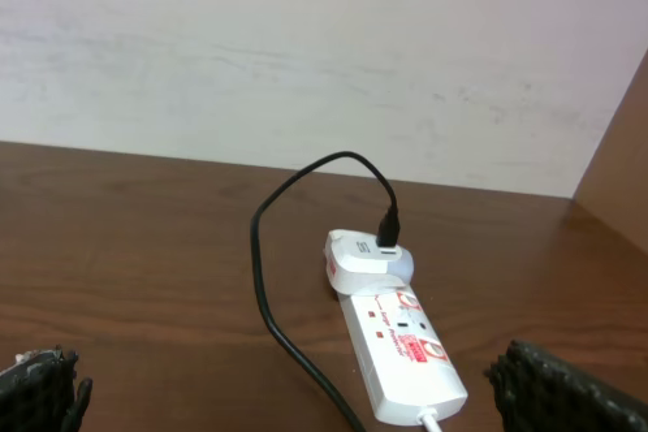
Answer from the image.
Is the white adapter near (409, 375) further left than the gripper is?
No.

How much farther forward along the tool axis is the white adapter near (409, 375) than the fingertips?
5.6in.

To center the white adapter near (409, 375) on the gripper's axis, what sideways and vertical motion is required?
Right 3.4in, then down 5.2in.

